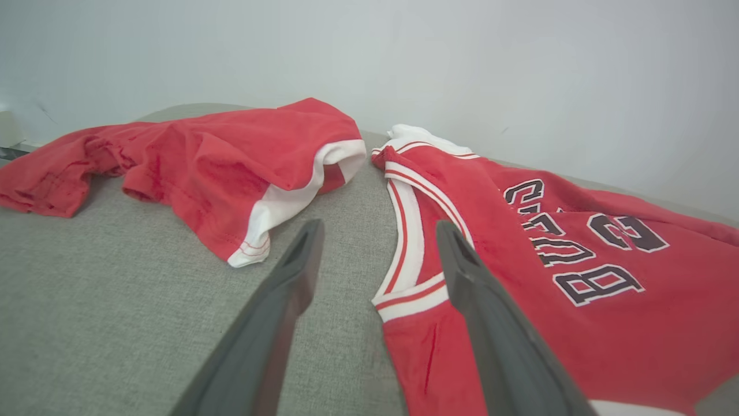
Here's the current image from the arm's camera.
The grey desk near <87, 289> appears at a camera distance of 16.1 cm.
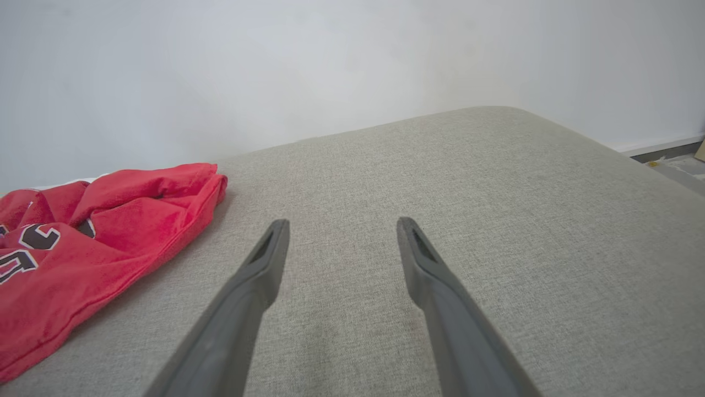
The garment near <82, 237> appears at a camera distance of 21.5 cm.
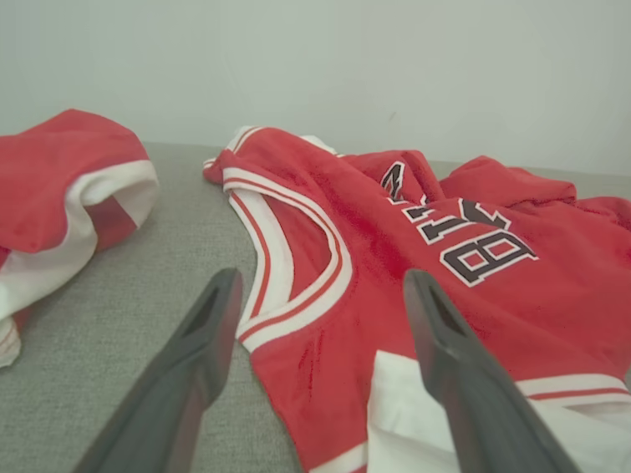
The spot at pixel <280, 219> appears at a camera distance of 27.7 cm.
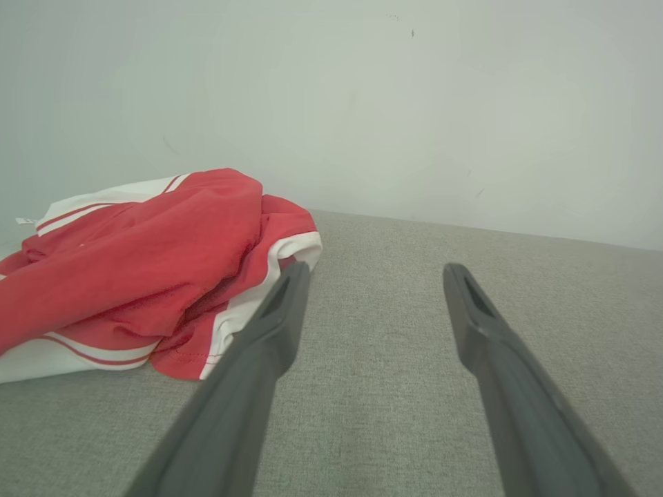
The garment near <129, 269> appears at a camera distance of 20.7 cm.
